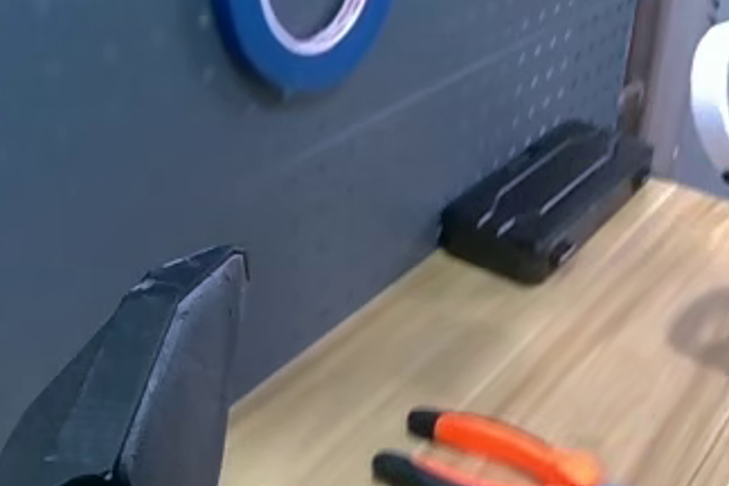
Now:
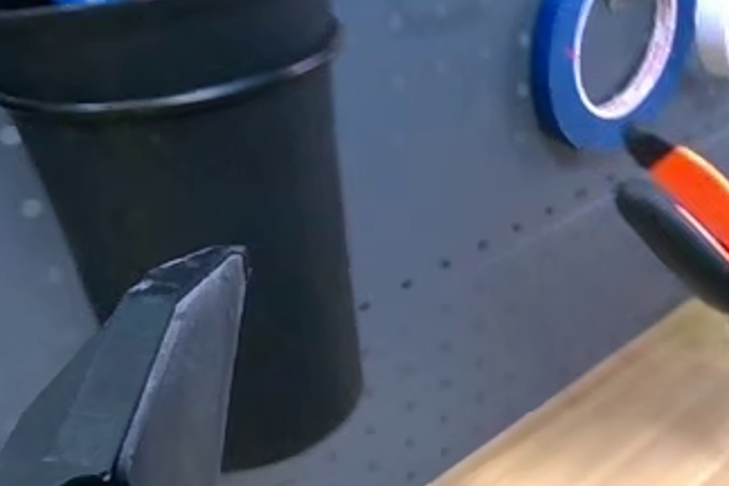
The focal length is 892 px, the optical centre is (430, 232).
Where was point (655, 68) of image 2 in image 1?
[358, 1]
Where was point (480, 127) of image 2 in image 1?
[157, 60]
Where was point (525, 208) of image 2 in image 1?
[226, 154]
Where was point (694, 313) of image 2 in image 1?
[435, 266]
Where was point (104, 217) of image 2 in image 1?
out of view
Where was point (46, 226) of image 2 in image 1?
out of view
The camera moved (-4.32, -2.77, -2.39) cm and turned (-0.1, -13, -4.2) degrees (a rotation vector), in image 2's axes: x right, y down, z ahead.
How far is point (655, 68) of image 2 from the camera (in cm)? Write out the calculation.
Match in image 1: (358, 1)
Lens distortion: small
Corrected for the turn = (358, 1) rotated by (0.1, 13, 4.2) degrees = (579, 0)
Parallax in x = 579 - 655 = -76 px
Pixels from centre = 579 - 430 = 149 px
Depth = (focal length · move right - pixels from centre · move ahead) / parallax = (892 · (-4.32) - 149 · (-2.39)) / (-76) = (-3853.44 - (-356.11)) / (-76) = -3497.33 / (-76) = 46.0 cm
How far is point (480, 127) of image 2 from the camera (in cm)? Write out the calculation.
Match in image 1: (157, 60)
Lens distortion: small
Corrected for the turn = (157, 60) rotated by (0.1, 13, 4.2) degrees = (380, 54)
Parallax in x = 380 - 480 = -100 px
Pixels from centre = 380 - 430 = -50 px
Depth = (focal length · move right - pixels from centre · move ahead) / parallax = (892 · (-4.32) - (-50) · (-2.39)) / (-100) = (-3853.44 - 119.5) / (-100) = -3972.94 / (-100) = 39.7 cm
